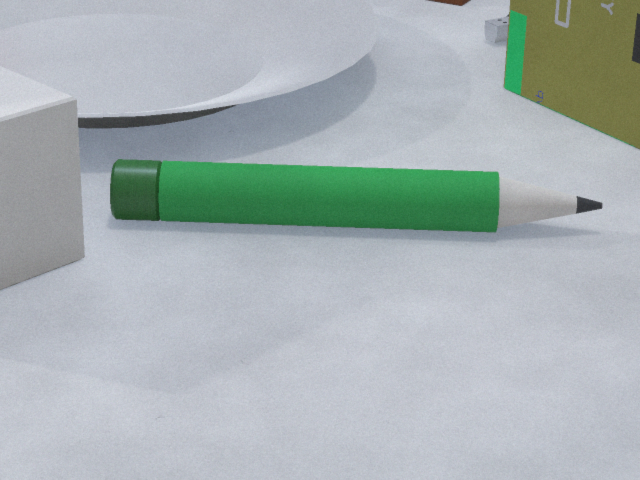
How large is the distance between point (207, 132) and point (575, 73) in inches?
5.05

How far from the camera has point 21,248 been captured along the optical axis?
1.347 feet

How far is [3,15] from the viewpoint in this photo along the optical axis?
1.992 ft

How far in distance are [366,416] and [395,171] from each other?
0.11 m

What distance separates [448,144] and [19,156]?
0.543ft

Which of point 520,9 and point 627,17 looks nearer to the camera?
point 627,17

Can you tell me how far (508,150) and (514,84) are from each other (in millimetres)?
55

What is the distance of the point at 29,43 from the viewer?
58.5cm

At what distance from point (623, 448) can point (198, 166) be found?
15.8cm

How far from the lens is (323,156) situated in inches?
19.69

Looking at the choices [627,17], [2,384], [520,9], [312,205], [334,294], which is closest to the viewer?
[2,384]

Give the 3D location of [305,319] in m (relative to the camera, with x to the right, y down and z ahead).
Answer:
(-0.004, 0.021, 0.400)

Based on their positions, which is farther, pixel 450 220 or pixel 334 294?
pixel 450 220

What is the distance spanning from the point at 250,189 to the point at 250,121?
0.09 meters

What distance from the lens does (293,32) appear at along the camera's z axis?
0.59m

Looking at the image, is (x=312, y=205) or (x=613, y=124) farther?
(x=613, y=124)

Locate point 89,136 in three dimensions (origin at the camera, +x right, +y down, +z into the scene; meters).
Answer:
(-0.077, -0.035, 0.512)

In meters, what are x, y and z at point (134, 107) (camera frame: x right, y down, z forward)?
(-0.064, -0.045, 0.526)

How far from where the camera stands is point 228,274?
0.42 m

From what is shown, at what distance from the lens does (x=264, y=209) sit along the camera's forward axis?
1.450 ft

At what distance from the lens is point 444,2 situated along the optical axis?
2.155 feet

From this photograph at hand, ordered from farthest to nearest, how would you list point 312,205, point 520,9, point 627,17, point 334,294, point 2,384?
point 520,9 → point 627,17 → point 312,205 → point 334,294 → point 2,384

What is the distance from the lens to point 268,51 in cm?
57.9
